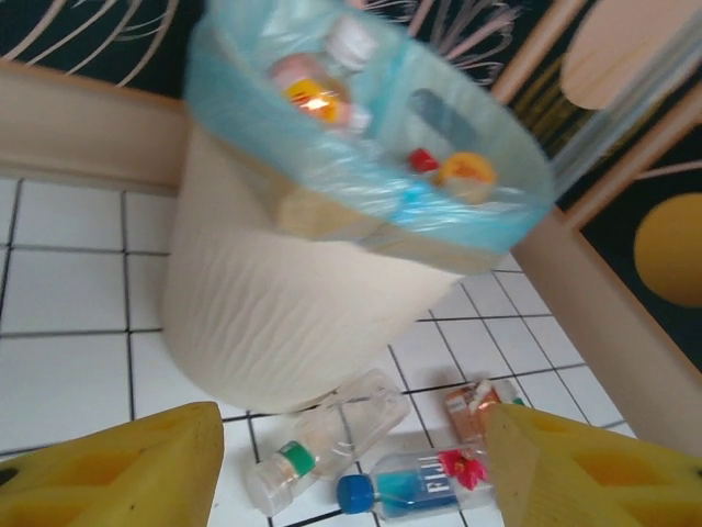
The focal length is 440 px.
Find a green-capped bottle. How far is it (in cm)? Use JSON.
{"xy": [329, 434], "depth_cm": 43.4}
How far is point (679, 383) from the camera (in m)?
0.675
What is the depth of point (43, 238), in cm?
43.6
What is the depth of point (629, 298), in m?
0.743
